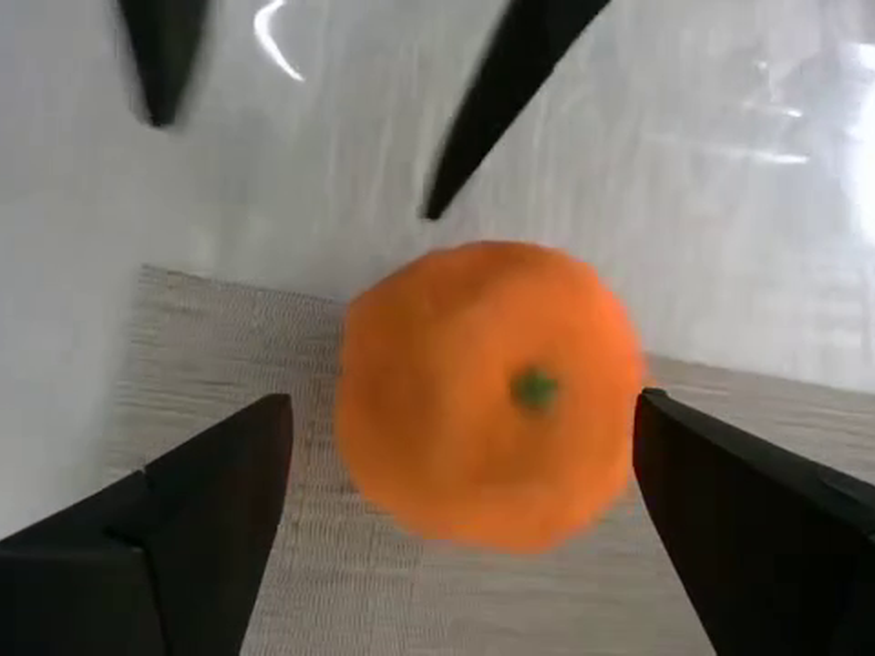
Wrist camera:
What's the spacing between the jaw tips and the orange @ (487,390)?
I estimate 1.3 cm.
